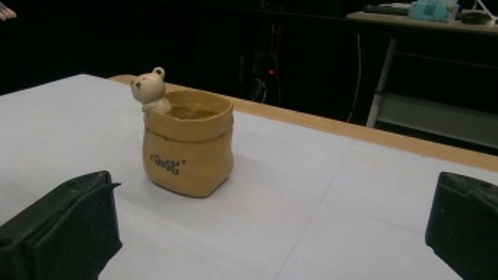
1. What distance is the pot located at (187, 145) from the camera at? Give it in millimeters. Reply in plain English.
The z-distance from the camera to the pot located at (187, 145) is 256mm.
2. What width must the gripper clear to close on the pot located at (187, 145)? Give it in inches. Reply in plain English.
The pot located at (187, 145) is approximately 3.0in in width.
